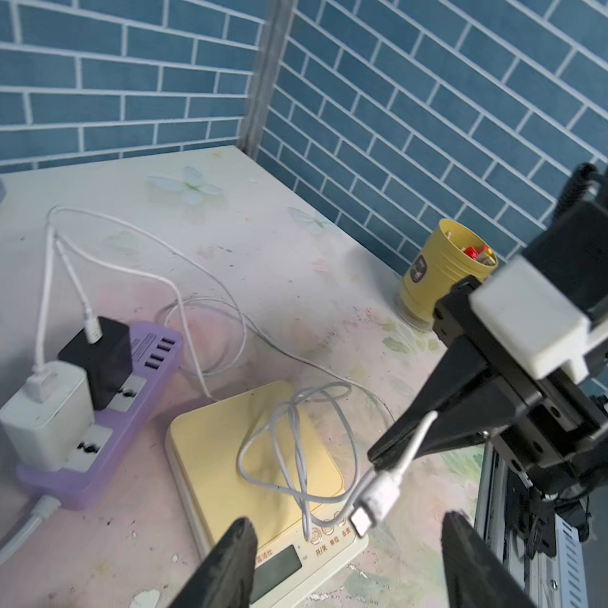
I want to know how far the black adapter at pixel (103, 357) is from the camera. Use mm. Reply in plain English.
Estimated at 250 millimeters.
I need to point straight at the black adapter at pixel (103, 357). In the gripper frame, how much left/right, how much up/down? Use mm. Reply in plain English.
Move the gripper 179 millimeters to the left and 45 millimeters down.
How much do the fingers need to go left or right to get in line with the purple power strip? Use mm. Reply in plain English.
188 millimeters to the left, more or less.
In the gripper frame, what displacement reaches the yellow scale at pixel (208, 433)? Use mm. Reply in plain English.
The fingertips will meet the yellow scale at pixel (208, 433) after a gripper-frame move of 121 millimeters to the left, 125 millimeters down and 163 millimeters forward.
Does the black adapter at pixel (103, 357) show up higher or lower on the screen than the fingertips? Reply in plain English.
The black adapter at pixel (103, 357) is higher in the frame.
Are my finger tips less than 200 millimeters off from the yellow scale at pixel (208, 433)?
No
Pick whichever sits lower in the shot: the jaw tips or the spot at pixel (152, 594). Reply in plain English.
In the shot, the spot at pixel (152, 594) appears lower than the jaw tips.
